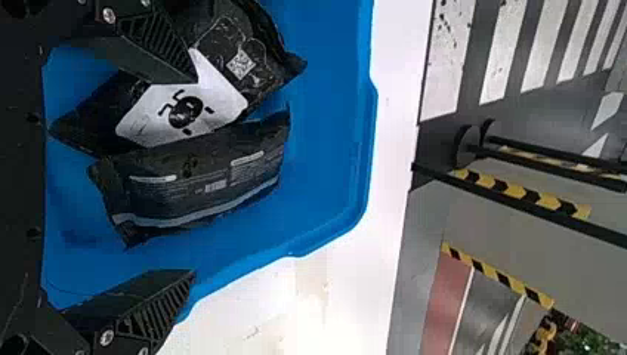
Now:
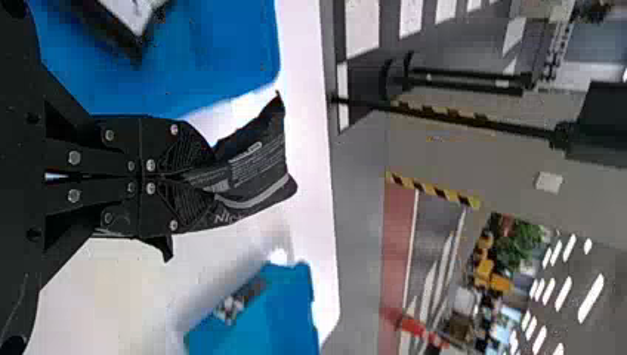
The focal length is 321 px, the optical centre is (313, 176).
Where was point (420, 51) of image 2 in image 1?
[500, 120]
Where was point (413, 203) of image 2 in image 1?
[467, 278]
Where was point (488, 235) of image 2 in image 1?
[550, 325]
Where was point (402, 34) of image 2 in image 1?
[483, 100]
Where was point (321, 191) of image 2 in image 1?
[381, 311]
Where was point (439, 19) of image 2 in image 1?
[525, 88]
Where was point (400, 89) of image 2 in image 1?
[472, 156]
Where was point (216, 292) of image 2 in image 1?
out of view
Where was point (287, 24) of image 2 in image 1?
[380, 130]
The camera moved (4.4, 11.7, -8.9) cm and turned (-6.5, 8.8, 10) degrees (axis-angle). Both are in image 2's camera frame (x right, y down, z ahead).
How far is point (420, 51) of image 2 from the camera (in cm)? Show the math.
Same point in image 1: (500, 120)
Lens distortion: small
Corrected for the turn = (500, 120) rotated by (6.5, -8.8, -10) degrees = (429, 61)
Shift in y = 61 - 51 = 10 px
Pixels from centre = 61 - 176 = -115 px
Depth = (focal length * move down - pixels from centre * move ahead) / shift = (321 * 11.7 - (-115) * (-8.9)) / 10 = (3755.7 - 1023.5) / 10 = 2732.2 / 10 = 273.2 cm
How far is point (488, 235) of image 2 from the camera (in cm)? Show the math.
Same point in image 1: (550, 325)
Lens distortion: small
Corrected for the turn = (550, 325) rotated by (6.5, -8.8, -10) degrees = (490, 238)
Shift in y = 238 - 235 = 3 px, too small to triangulate
Depth ≈ 982.6 cm
